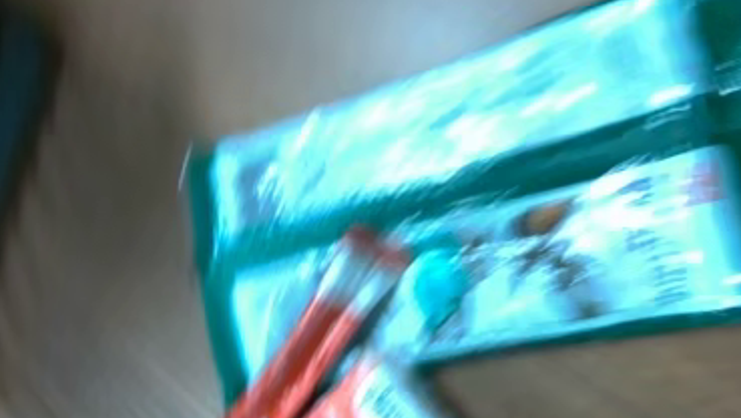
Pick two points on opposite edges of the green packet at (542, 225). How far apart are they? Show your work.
Actual size: about 13.2 cm
Endpoints: (514, 38), (560, 340)
Apparent size = sqrt((560 - 514)^2 + (340 - 38)^2) = 305 px
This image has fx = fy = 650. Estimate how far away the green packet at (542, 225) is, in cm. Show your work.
Depth = focal length * actual size / apparent size = 650 * 13.2 / 305 = 28.1 cm
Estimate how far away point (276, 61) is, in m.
0.356
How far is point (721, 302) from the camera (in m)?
0.243
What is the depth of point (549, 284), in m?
0.269
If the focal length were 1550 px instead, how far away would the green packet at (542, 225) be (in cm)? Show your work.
Depth = focal length * actual size / apparent size = 1550 * 13.2 / 305 = 67.1 cm
